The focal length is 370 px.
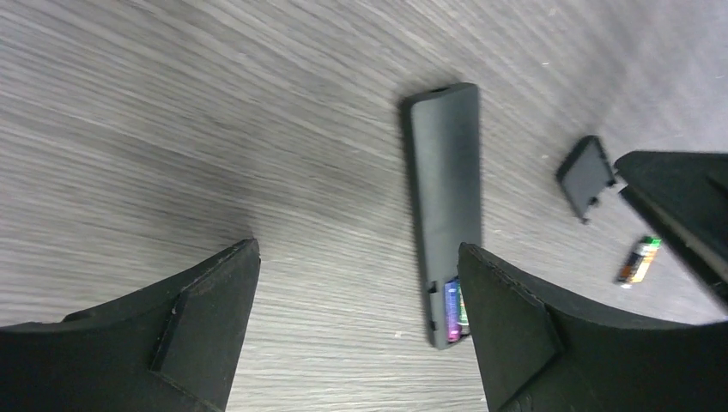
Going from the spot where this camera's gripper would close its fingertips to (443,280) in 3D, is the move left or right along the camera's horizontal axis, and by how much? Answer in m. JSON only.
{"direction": "right", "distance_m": 0.045}

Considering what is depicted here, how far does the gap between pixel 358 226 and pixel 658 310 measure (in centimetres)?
41.9

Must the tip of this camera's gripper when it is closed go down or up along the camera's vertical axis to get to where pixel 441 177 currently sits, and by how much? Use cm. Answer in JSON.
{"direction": "up", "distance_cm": 3.2}

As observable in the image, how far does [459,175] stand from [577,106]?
0.351 feet

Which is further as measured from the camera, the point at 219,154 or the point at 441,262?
the point at 441,262

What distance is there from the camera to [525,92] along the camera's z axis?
0.650 ft

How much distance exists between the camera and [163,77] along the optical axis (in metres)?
0.12

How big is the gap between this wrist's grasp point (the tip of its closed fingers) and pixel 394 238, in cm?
4.2

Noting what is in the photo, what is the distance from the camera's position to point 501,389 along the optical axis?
10.4 centimetres

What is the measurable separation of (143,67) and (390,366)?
191mm

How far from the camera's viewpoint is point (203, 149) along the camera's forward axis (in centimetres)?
13.1

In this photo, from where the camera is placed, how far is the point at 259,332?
167 millimetres

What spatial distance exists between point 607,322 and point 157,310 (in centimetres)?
9.2

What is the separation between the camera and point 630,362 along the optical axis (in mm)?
54

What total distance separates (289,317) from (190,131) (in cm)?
9.3

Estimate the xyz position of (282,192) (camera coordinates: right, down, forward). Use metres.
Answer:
(-0.033, -0.006, 0.151)

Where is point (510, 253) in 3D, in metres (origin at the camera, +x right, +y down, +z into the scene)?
(0.094, 0.030, 0.238)

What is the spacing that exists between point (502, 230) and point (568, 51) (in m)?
0.11

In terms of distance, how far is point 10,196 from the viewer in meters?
0.11

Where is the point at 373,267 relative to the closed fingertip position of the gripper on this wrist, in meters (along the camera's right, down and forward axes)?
(0.008, 0.012, 0.037)

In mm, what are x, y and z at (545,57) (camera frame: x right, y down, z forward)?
(97, -80, 197)

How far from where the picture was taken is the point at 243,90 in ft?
0.43

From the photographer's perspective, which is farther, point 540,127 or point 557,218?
point 557,218

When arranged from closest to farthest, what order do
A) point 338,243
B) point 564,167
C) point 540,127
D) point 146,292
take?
1. point 146,292
2. point 338,243
3. point 540,127
4. point 564,167

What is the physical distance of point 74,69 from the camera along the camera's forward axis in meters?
0.11

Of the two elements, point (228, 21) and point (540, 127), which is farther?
point (540, 127)

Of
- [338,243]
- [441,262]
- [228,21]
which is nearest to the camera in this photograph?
[228,21]
